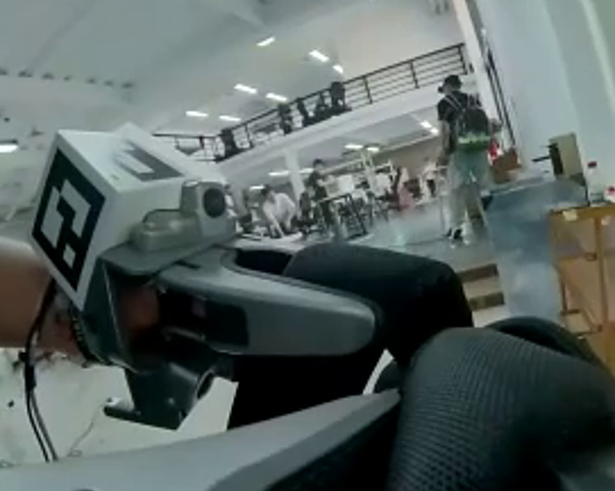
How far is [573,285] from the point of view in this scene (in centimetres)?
105.3

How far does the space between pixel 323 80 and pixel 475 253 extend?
3.00 metres

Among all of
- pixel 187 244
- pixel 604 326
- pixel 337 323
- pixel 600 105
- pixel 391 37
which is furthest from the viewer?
pixel 391 37

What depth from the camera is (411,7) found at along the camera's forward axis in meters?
3.56

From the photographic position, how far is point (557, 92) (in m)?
1.49

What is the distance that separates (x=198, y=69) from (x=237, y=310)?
13.418ft

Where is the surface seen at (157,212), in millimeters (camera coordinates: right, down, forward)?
(-81, -17, 190)

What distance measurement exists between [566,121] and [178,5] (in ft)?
10.93

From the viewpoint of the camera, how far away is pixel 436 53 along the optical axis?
11.907 feet

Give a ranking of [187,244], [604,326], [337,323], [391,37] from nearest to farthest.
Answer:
[337,323]
[187,244]
[604,326]
[391,37]

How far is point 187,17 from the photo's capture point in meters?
3.01

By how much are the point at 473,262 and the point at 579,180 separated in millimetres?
1461

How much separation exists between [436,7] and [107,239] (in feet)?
15.28

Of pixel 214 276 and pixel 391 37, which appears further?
pixel 391 37

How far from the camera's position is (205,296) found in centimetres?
16.6

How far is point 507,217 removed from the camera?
1.54 m

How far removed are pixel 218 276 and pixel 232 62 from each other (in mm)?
4139

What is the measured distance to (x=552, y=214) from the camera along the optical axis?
125.7 centimetres

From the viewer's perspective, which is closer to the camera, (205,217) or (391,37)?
(205,217)

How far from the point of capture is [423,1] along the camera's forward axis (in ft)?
11.39

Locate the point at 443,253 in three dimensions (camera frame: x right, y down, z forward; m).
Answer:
(1.314, 0.090, 3.169)

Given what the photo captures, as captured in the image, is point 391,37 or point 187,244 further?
point 391,37

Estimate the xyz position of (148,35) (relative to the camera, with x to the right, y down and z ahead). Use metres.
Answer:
(-1.669, -1.973, 3.113)
